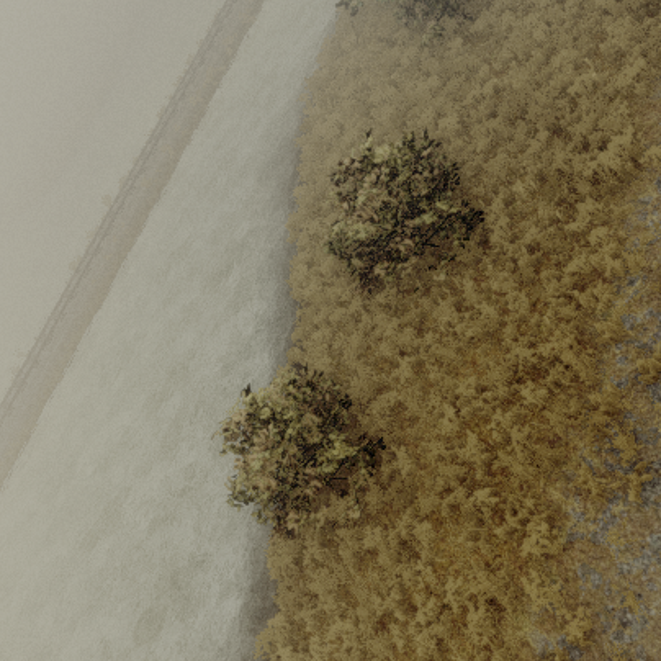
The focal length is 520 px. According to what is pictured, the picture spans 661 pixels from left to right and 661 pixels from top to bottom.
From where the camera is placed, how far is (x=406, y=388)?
37.6 feet

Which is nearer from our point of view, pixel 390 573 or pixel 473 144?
pixel 390 573

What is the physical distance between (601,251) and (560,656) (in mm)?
6358

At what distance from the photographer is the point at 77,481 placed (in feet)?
65.9

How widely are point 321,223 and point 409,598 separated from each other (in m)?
10.4

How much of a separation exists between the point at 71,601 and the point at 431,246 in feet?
52.0

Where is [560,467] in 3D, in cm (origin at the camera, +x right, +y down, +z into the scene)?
(353, 211, 882)

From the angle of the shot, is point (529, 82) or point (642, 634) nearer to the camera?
point (642, 634)

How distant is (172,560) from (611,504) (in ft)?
36.2

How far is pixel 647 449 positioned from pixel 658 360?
133 cm

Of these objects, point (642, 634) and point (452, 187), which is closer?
point (642, 634)

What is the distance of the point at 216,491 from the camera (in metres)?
14.3

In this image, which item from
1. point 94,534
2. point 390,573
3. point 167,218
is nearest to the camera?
point 390,573

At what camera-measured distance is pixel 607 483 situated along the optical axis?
8.21 metres

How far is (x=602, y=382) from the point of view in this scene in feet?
29.2

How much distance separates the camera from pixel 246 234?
19.6 meters

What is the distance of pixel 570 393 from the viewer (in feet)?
30.1

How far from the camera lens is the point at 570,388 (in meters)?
9.24

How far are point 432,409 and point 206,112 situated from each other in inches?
1009

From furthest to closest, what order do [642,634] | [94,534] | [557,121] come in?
1. [94,534]
2. [557,121]
3. [642,634]

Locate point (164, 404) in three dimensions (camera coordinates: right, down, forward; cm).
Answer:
(-599, 261, 1820)

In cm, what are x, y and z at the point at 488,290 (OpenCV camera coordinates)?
(317, -86, 1119)

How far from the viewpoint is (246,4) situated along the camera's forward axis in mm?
32480
